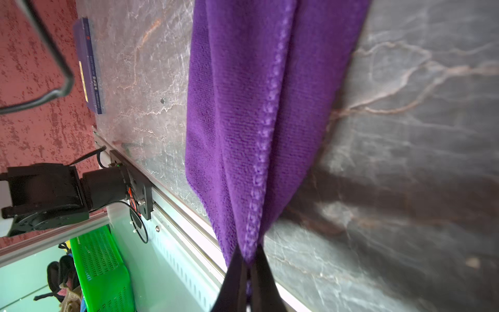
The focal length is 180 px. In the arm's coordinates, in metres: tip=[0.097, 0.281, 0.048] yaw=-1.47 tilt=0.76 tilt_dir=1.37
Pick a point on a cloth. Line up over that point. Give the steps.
Cloth: at (262, 147)
Where the gripper would land: (285, 219)
Gap right in the image ~ 0.000 m
Gap up in the image ~ 0.053 m
Image right, in the arm's axes = (cos(yaw), sin(yaw)) = (cos(-1.47), sin(-1.47)) = (0.101, -0.995)
Image up, in the arm's axes = (-sin(yaw), cos(yaw)) = (0.995, 0.101)
Move = gap right * image right + gap up * image up = 0.000 * (0.101, -0.995) + 0.053 * (0.995, 0.101) = (0.053, 0.005) m
New position = tip + move = (0.097, 0.281) + (0.053, 0.005) = (0.150, 0.286) m
Length of the move = sqrt(0.053**2 + 0.005**2) = 0.053 m
Lined up already (within 0.02 m)? 0.053 >= 0.02, so no
